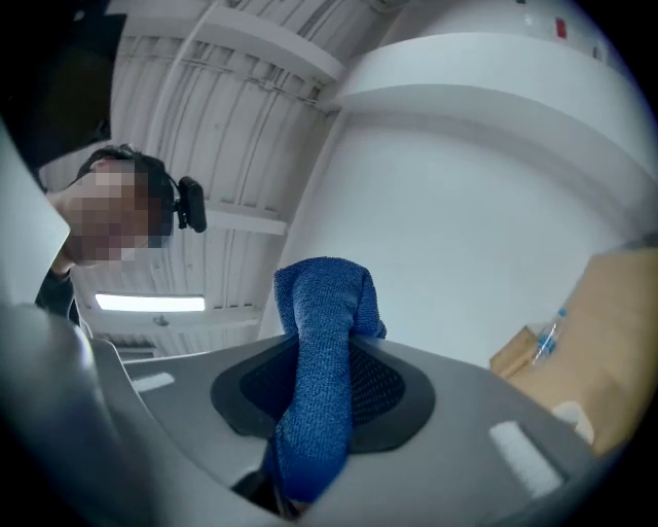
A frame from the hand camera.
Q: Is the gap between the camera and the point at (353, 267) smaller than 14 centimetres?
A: Yes.
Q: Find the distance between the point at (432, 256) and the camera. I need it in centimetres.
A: Approx. 67.2 centimetres.
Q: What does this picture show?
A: A fisheye view from low down of a blue cloth in front of a grey surface, with a person wearing head-mounted gear at the left and a white room behind.
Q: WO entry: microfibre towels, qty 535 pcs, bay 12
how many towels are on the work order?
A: 535 pcs
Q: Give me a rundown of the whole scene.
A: A bunched blue cloth hangs in the middle, against a smooth grey surface with a dark mesh-like patch. A person with a blurred face and a device strapped to their head leans in at the left, under a white ceiling with beams and a lit lamp. On the right there's a plain white wall and a tan surface with a clear plastic bottle on it.
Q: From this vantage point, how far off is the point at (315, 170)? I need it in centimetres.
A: Approx. 126.3 centimetres.
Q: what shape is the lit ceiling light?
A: Long, thin rectangle
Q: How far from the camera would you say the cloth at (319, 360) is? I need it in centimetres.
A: Approx. 8.2 centimetres.
